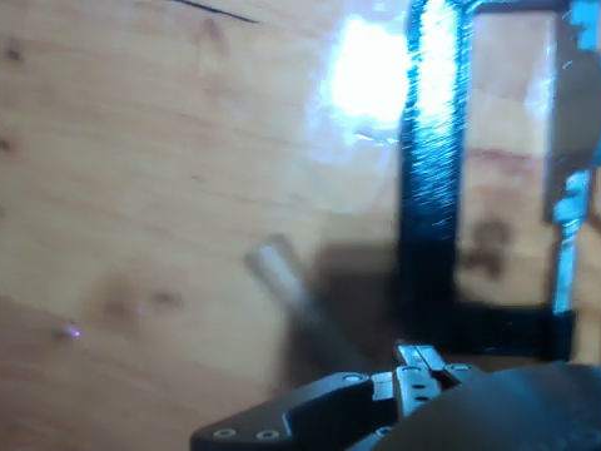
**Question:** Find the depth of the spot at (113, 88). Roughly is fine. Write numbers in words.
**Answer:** Thirty-four centimetres

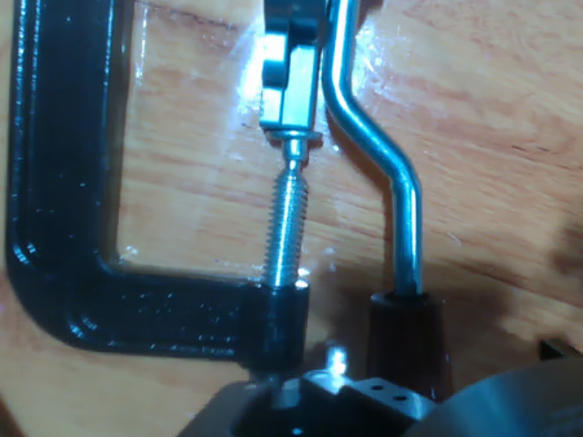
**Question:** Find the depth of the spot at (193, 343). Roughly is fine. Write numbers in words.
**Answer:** Twenty-seven centimetres

